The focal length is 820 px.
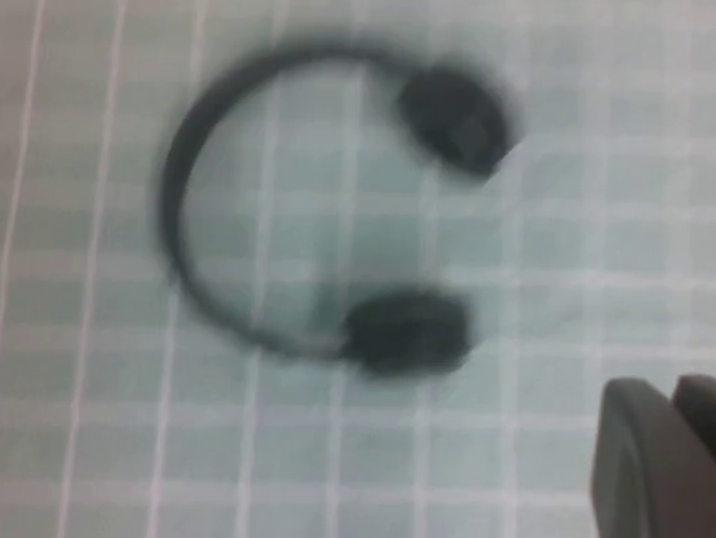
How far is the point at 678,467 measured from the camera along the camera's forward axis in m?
0.088

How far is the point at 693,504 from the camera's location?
0.080 m

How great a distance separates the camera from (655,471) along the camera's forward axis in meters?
0.088

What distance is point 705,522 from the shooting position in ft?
0.252

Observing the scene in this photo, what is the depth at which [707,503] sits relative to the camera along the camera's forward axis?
8.0cm

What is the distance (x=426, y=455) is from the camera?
1.286 feet

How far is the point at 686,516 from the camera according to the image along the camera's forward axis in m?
0.078

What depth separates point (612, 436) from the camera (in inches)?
4.44

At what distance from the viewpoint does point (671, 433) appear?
0.313 ft
